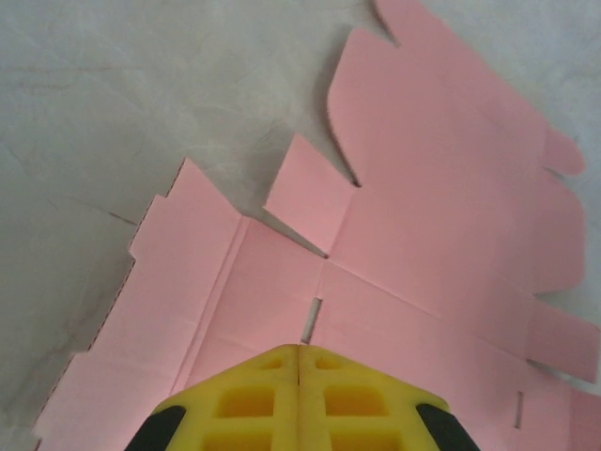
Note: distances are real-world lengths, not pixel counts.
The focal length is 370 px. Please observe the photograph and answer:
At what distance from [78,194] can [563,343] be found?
293 mm

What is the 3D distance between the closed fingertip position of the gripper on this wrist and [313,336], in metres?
0.067

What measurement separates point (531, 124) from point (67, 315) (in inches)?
12.38

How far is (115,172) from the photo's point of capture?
0.134m

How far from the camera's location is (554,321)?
0.793 ft

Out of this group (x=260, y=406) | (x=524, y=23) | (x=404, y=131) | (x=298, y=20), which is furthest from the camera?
(x=524, y=23)

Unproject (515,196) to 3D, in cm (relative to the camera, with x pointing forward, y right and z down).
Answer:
(24.7, 14.8, -2.0)

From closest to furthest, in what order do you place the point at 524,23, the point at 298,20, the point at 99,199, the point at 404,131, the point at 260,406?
1. the point at 260,406
2. the point at 99,199
3. the point at 298,20
4. the point at 404,131
5. the point at 524,23

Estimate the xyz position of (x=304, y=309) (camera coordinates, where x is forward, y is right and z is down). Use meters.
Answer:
(0.159, 0.004, 0.036)

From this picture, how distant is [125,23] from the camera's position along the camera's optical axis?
14.5 cm

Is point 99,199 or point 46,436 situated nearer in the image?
point 46,436

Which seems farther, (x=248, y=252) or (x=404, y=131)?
(x=404, y=131)

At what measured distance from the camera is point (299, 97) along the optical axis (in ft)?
0.585

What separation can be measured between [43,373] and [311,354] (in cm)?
8.9

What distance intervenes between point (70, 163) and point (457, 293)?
19.5cm

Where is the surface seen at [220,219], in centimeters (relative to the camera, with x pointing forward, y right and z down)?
(13.6, -2.8, -0.3)

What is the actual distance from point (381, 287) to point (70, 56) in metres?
0.162

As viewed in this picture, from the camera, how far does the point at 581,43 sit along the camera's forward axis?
34.2 centimetres

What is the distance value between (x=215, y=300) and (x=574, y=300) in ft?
0.841

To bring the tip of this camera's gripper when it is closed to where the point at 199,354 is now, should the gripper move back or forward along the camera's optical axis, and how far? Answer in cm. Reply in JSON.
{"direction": "forward", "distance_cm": 4.3}

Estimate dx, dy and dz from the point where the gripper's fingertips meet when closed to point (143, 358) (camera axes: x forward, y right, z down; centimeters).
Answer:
(1.7, -4.6, 0.4)

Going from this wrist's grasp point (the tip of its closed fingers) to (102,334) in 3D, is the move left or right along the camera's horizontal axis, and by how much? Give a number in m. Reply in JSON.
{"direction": "left", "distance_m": 0.052}

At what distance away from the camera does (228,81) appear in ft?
0.532

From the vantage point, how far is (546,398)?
22.3 cm

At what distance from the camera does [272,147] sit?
166 millimetres

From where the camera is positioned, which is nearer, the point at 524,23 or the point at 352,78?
the point at 352,78

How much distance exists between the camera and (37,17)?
13.1 centimetres
